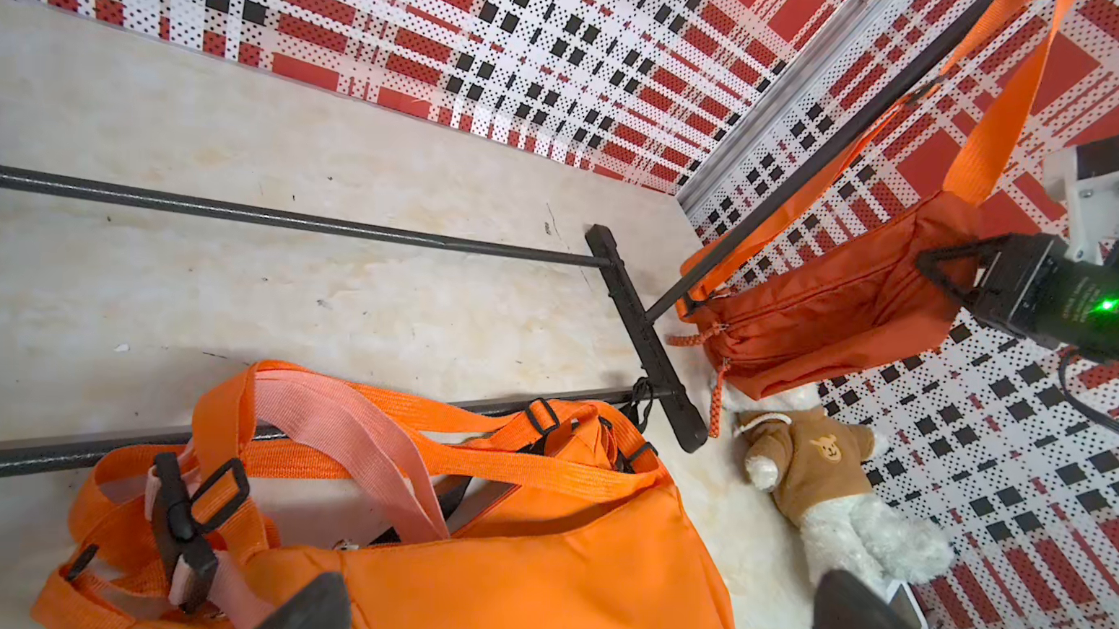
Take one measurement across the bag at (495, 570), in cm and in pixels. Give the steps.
Real size ≈ 37.7 cm
Opposite edges: (77, 549), (722, 582)
Size in the image = √((722 - 77)² + (582 - 549)²) = 646 px
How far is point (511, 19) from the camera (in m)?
0.605
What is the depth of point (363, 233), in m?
0.460
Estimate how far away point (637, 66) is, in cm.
72.3
